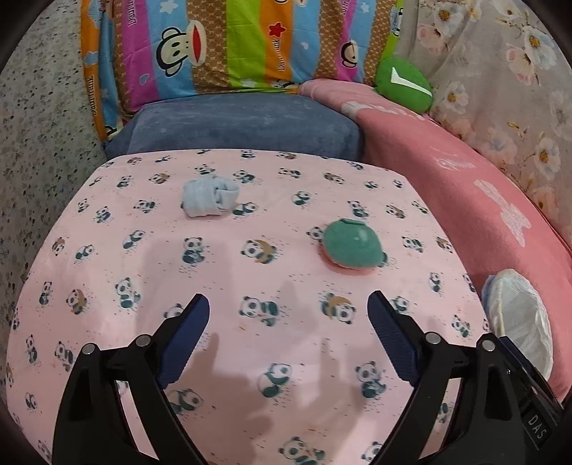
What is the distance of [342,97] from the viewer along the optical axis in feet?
2.333

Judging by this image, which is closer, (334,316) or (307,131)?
(334,316)

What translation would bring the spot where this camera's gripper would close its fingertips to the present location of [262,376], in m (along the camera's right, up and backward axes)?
(-0.020, -0.081, -0.020)

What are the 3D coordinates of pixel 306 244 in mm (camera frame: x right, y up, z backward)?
(23, -14, -250)

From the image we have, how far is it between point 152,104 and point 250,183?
648 mm

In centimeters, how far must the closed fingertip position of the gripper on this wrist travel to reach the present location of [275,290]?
8.0

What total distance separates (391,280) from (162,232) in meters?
0.275

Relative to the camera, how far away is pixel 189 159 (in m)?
0.353

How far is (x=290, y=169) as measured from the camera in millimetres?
355

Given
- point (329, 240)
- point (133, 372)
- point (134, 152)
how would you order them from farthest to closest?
point (134, 152) > point (329, 240) > point (133, 372)

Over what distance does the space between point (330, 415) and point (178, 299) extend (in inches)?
6.69

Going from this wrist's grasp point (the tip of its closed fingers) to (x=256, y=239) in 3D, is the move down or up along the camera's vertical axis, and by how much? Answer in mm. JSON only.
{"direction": "up", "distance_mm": 27}

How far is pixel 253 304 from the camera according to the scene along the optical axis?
19.3 centimetres

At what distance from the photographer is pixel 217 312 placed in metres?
0.182

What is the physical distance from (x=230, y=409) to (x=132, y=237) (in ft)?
0.712

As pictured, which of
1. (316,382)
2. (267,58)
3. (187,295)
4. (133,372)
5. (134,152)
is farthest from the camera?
(267,58)

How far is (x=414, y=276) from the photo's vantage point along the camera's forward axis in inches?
9.40

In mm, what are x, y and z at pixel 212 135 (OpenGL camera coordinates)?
(-177, 231, -470)

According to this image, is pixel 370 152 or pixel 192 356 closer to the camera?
pixel 192 356

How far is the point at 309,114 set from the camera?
64.6cm

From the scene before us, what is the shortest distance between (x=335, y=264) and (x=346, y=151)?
1.844 ft

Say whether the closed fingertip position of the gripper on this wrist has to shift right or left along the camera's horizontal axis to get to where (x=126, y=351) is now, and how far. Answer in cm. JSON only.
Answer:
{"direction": "left", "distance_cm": 6.1}

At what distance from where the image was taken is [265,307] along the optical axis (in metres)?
0.193

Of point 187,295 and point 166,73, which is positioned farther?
point 166,73

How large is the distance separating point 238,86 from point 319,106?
1.094ft

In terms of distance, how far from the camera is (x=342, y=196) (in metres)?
0.325

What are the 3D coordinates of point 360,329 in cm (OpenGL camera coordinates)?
(7.0, -9.3, -18.8)
